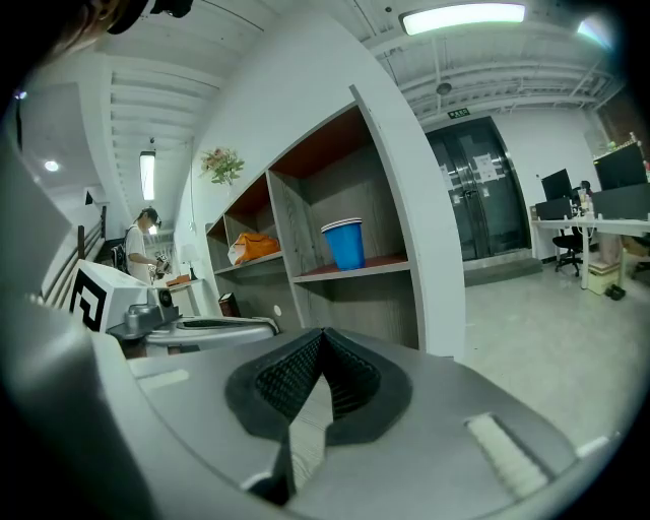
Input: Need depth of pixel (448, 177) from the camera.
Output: It's roughly 193.2 cm from the lens.
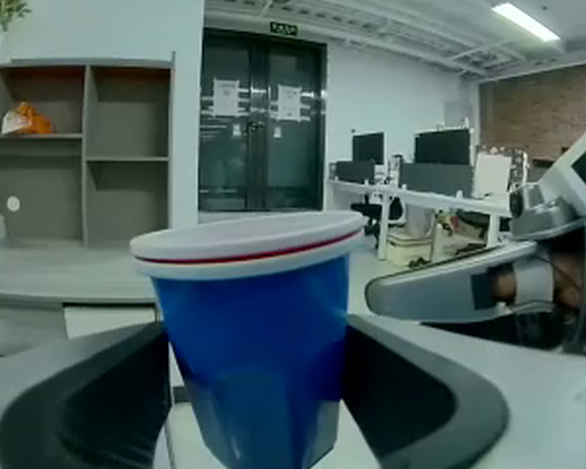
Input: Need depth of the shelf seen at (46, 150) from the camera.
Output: It's roughly 72.9 cm from the lens.
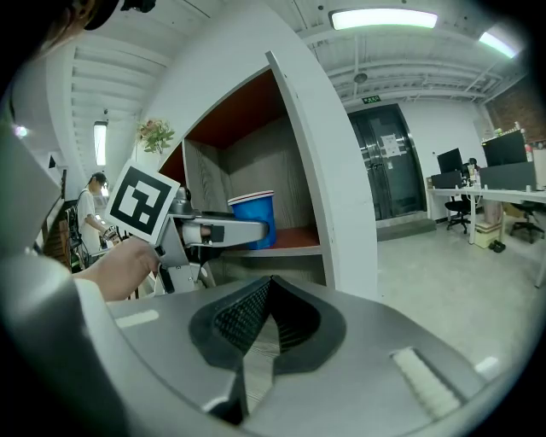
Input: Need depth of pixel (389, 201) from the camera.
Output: It's roughly 201.6 cm from the lens.
